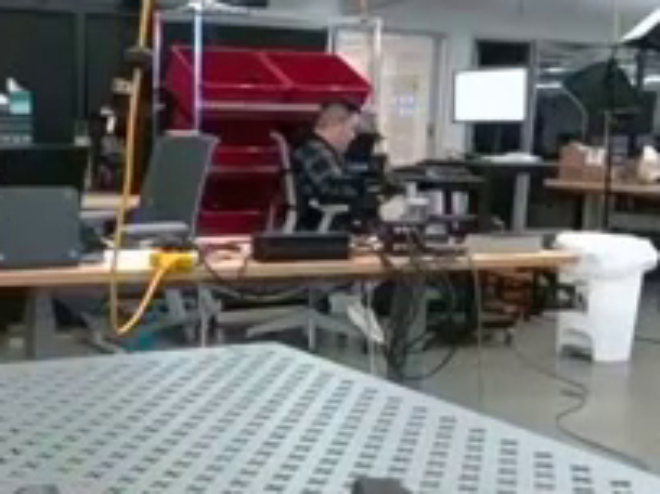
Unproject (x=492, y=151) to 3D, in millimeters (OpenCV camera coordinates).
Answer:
(738, -448, 5433)

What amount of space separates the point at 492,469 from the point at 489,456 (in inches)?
0.64

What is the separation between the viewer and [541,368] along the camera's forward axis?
15.279ft

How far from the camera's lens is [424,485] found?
1.133 ft

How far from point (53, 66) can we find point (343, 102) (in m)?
1.34

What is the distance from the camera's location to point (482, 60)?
18.157 feet

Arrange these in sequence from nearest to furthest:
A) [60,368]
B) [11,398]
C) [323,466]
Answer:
1. [323,466]
2. [11,398]
3. [60,368]

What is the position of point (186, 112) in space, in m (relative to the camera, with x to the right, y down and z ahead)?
(-0.642, -0.593, 4.704)

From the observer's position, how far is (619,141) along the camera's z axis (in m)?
5.51

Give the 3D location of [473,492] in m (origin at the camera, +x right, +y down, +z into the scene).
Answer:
(0.043, 0.077, 0.342)

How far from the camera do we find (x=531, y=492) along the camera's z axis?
345 mm

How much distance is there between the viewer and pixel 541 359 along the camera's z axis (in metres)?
4.86

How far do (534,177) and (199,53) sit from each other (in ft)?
5.71

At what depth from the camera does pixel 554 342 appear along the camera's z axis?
5089 millimetres

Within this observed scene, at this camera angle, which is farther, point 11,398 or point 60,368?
point 60,368

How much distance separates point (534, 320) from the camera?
5241 millimetres

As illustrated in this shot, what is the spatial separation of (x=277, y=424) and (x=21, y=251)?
2028 millimetres

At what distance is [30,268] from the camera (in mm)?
2328

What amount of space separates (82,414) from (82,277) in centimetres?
193.9

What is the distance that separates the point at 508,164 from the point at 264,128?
1.21 metres

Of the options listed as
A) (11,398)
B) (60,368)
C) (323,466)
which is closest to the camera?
(323,466)

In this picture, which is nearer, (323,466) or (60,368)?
(323,466)
